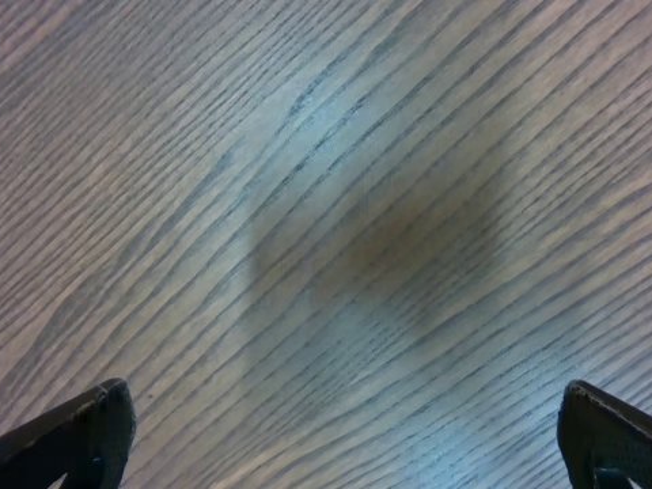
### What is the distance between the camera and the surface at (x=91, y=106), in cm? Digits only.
20.3

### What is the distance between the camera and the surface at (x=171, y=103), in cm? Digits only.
20.0

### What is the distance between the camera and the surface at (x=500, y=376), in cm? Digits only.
20.4

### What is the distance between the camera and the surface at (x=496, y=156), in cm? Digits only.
18.9

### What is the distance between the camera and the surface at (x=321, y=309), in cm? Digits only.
20.8

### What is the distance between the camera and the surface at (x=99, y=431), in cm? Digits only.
8.4

